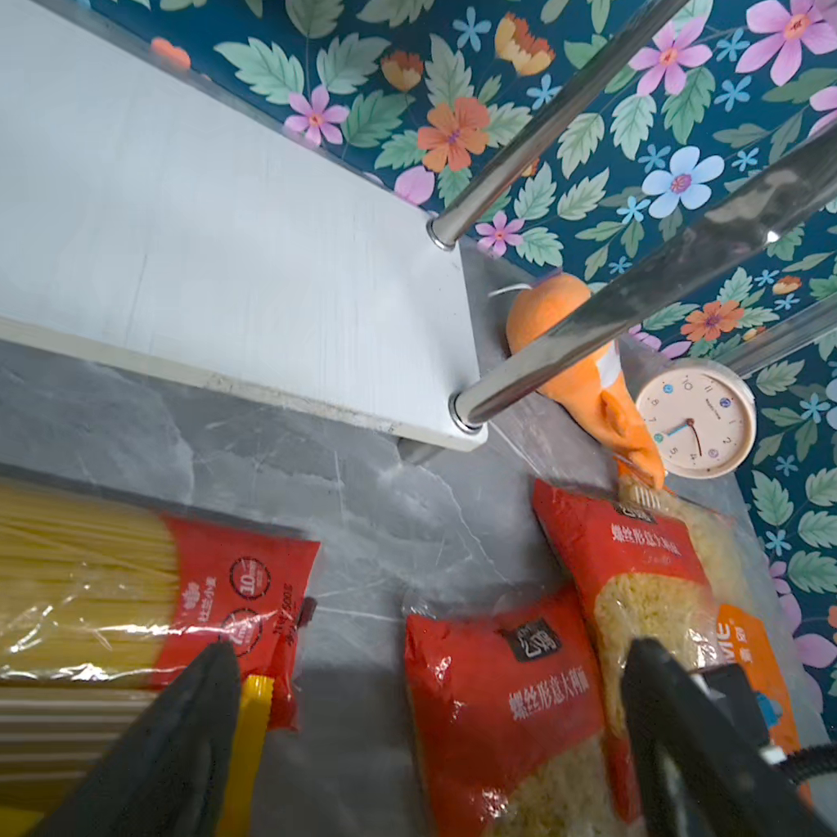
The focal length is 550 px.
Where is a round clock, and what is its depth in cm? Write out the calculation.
Position in the image: (695, 402)
Edges: (679, 367), (728, 472)
Size in pixels = √((728 − 679)² + (472 − 367)²) = 116 px
Physical size ≈ 12.3 cm
Depth = focal length × physical size / size in pixels = 550 × 12.3 / 116 = 58.3 cm
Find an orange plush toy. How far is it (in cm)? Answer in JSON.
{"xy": [591, 388], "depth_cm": 52.3}
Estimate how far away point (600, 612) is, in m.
0.396
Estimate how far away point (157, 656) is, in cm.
24.1
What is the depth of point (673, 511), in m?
0.545
